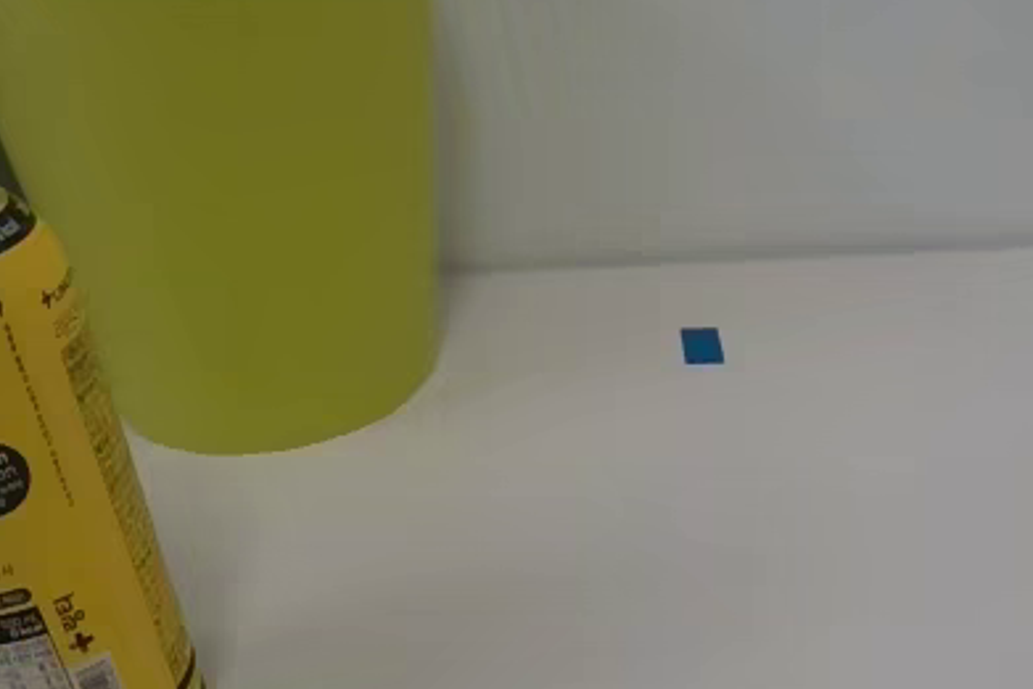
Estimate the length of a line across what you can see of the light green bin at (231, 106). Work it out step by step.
Actual span ≈ 16.5 cm
Edges: (10, 151), (432, 136)
Apparent span = √((432 - 10)² + (151 - 136)²) = 422 px
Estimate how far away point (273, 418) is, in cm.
44.1
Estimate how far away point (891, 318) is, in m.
0.529
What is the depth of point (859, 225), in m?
0.587
